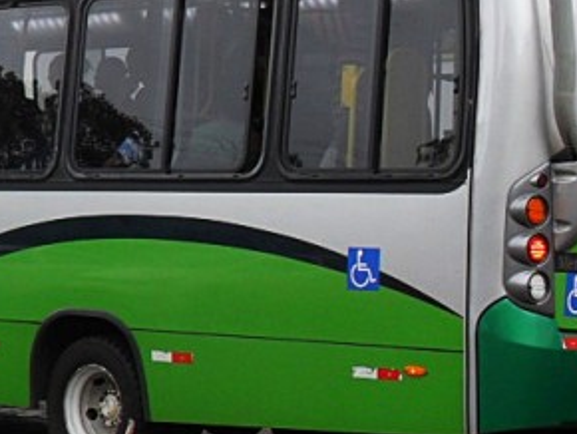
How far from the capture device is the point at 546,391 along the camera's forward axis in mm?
9522

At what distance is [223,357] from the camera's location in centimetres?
1065

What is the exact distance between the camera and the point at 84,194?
37.6ft

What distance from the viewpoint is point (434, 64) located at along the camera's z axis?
984cm

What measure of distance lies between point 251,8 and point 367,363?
2.00m

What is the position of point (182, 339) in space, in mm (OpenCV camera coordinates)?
(-544, 625, 10862)

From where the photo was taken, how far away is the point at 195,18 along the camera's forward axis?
11.1 m

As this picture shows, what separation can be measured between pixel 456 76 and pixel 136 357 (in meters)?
2.49

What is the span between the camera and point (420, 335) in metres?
9.76

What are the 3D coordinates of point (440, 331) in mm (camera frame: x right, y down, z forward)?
(685, 515, 9665)

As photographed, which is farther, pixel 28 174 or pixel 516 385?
pixel 28 174

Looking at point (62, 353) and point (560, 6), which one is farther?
point (62, 353)

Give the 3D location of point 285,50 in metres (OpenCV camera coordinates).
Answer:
(-0.01, -0.83, 10.56)

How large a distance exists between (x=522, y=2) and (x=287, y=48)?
1445mm

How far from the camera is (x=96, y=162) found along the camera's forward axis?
11.5 m

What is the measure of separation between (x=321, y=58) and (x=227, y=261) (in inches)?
45.1

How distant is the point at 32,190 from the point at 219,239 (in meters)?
1.51

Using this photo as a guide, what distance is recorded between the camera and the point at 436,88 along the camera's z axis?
983 centimetres

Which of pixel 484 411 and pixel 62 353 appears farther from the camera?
pixel 62 353

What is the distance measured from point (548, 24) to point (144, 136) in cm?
257

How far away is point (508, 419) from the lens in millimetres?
9502
